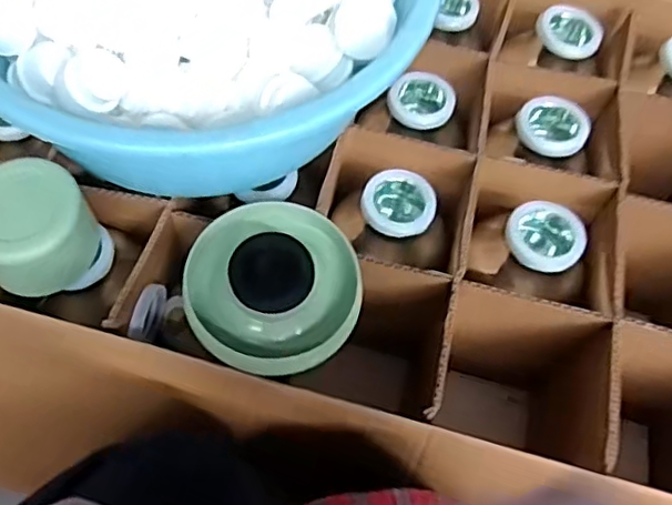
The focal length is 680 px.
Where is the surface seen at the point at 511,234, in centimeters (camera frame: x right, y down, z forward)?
(13.2, -1.5, 54.4)

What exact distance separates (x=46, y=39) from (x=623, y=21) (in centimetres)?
53.5

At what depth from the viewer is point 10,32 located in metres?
0.449

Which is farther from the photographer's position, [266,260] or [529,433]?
[529,433]

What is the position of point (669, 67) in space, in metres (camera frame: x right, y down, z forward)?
(0.297, -0.169, 0.649)

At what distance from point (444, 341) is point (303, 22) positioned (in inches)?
10.29

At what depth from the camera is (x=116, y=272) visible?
0.490 m

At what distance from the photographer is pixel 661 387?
1.885 feet

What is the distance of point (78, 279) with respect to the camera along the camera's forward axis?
469 millimetres

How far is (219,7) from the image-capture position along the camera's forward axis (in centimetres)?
52.5

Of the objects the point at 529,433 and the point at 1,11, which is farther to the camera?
the point at 529,433

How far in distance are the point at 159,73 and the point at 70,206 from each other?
123 mm

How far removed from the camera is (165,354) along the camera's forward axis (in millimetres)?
488

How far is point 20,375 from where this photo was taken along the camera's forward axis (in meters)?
0.642

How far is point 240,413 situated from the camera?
472 millimetres

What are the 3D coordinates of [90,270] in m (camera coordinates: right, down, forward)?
(-0.178, 0.013, 0.475)

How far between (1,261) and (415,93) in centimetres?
37.1

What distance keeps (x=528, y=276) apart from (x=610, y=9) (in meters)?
0.312

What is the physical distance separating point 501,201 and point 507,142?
0.243ft

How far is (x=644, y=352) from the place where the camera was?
0.582 meters
